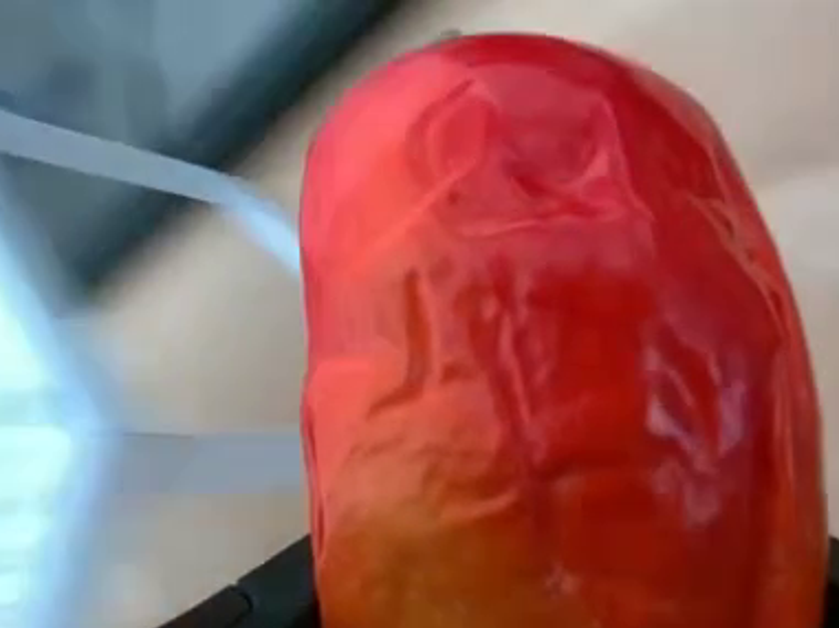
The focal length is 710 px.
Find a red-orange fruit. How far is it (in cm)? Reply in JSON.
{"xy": [562, 419], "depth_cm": 6.5}
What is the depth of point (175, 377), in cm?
39.2
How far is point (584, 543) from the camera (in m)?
0.064
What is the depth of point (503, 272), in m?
0.068
